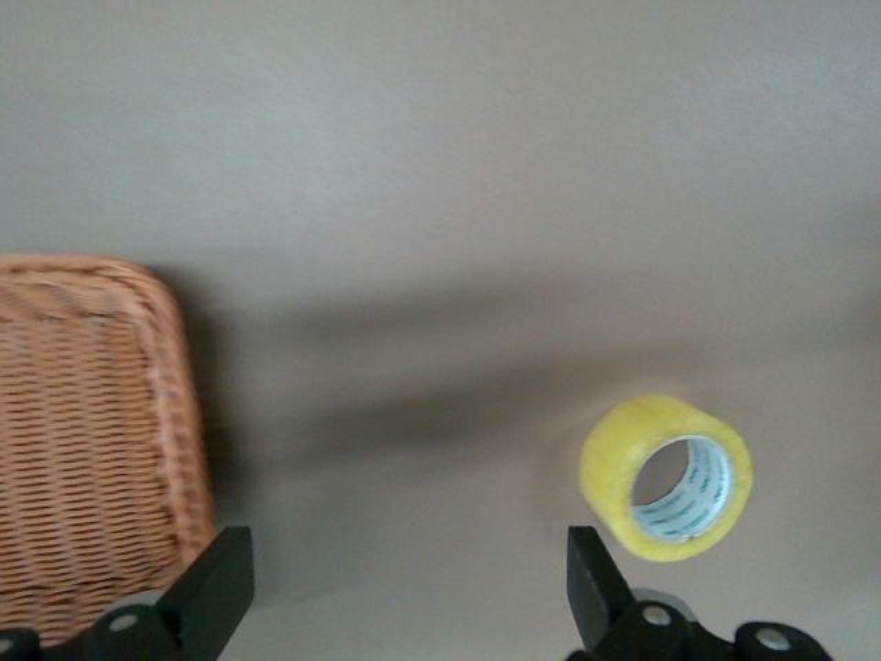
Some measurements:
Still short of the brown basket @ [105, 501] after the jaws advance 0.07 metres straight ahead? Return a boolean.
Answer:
true
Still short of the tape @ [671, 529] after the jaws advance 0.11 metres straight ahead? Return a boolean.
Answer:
true
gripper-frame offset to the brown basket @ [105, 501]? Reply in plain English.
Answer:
The gripper should go 0.202 metres left, 0.055 metres down and 0.161 metres forward.
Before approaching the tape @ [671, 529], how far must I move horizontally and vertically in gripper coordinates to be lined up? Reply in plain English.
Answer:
Aligning the claw with the tape @ [671, 529] in the end effector's frame takes 0.174 metres right and 0.096 metres down.
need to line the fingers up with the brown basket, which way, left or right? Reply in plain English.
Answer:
I'm going with left.
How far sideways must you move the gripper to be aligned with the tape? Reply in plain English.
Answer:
Close to 0.174 metres right.
